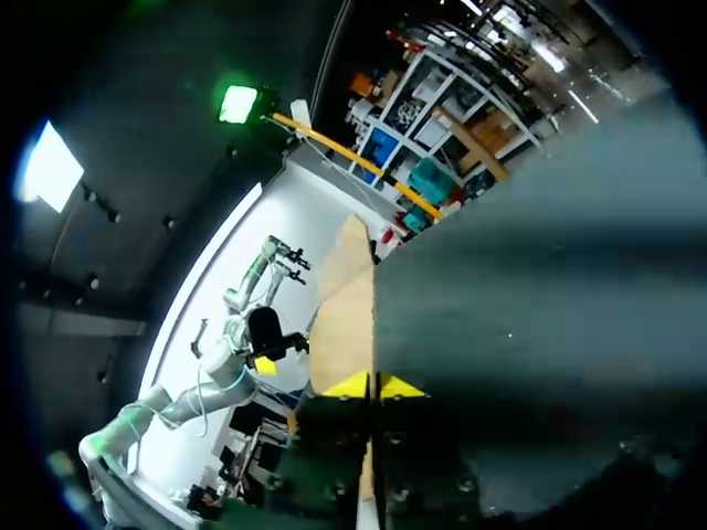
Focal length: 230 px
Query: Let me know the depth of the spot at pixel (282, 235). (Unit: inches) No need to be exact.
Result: 128 in
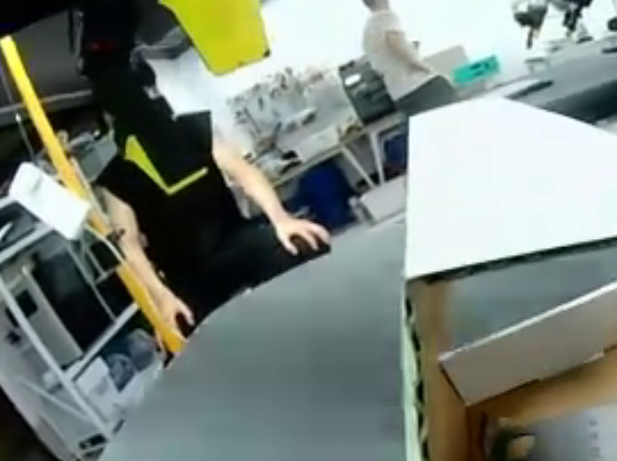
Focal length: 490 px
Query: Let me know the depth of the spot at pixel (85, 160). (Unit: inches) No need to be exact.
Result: 157 in
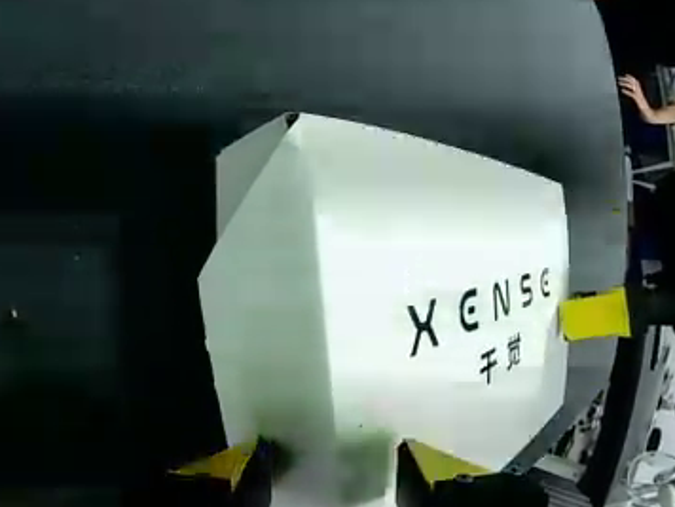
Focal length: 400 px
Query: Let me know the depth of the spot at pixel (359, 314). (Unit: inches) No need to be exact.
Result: 4 in
